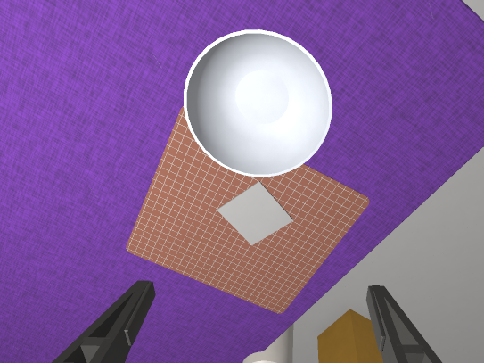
Which horizontal and vertical shift centers the end effector on the spot at (x=386, y=41)? No need to be exact.
right by 4 in, up by 2 in

Which horizontal and vertical shift centers the end effector on the spot at (x=13, y=85)? No need to be exact.
left by 12 in, up by 0 in

How far does the bowl located at (x=258, y=103) lie from the point of view of this shot? No need to be exact.
~16 in

